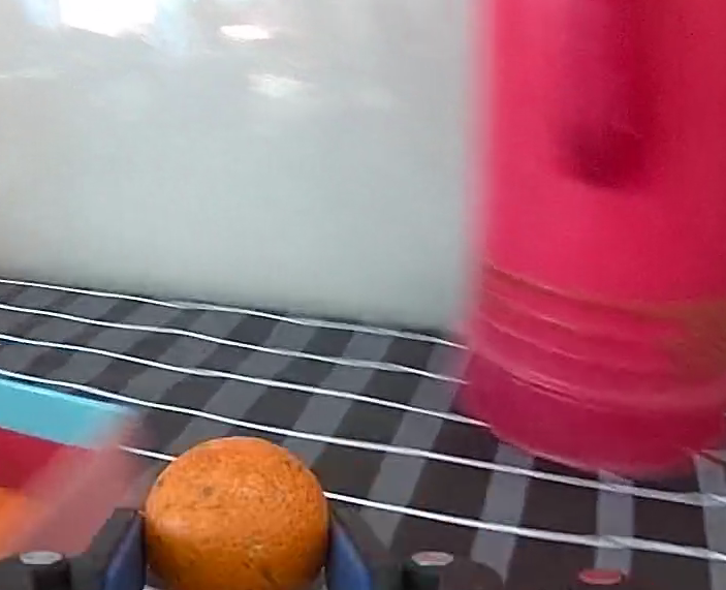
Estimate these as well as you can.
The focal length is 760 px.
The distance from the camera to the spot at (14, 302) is 18.4 inches.
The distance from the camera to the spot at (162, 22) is 18.2 inches.
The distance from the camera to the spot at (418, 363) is 15.8 inches.
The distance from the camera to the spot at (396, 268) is 18.5 inches.
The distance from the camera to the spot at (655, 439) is 12.2 inches.
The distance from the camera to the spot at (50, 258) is 21.3 inches.
